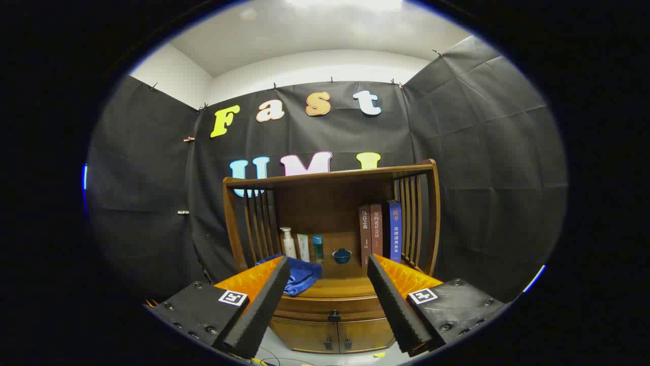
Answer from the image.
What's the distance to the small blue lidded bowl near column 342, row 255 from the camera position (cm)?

63.8

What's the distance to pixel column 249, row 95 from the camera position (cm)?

120.8

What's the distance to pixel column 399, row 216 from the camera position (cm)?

53.5

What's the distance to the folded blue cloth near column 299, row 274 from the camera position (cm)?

47.0

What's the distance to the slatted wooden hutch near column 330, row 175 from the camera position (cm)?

41.9

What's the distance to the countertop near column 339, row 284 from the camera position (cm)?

47.6

